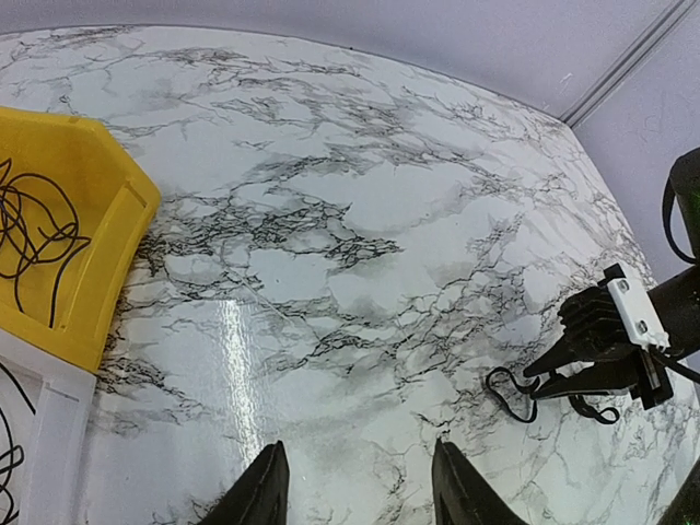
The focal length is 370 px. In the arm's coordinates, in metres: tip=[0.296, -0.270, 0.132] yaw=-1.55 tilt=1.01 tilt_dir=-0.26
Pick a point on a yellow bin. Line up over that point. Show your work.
Yellow bin: at (71, 150)
Going straight down, the gripper lands at: (276, 460)
Error right in the picture ~ -0.154 m
Error up in the picture ~ 0.144 m
Picture right, in the arm's axes = (cos(yaw), sin(yaw)) = (cos(-1.55), sin(-1.55)) = (0.021, -1.000)
Picture up, in the arm's axes = (-sin(yaw), cos(yaw)) = (1.000, 0.021)
Move = error right * picture right + error up * picture up = -0.154 * (0.021, -1.000) + 0.144 * (1.000, 0.021) = (0.141, 0.157) m
New position = tip + move = (0.296, -0.270) + (0.141, 0.157) = (0.437, -0.113) m
Length of the move = sqrt(0.141**2 + 0.157**2) = 0.211 m
Already lined up (within 0.02 m)? 0.211 >= 0.02, so no
